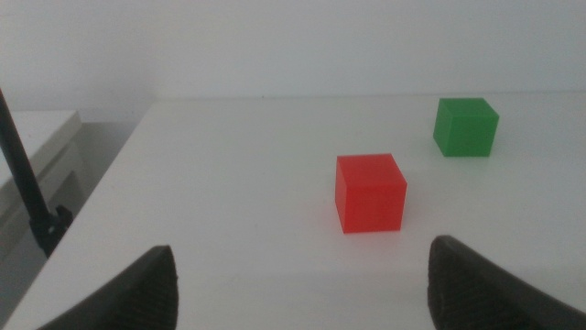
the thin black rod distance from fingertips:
41.2 centimetres
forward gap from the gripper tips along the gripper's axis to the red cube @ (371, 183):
20.9 centimetres
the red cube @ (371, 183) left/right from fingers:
6.0 centimetres to the right
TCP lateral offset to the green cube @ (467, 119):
18.6 centimetres to the right
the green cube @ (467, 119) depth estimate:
45.1 centimetres
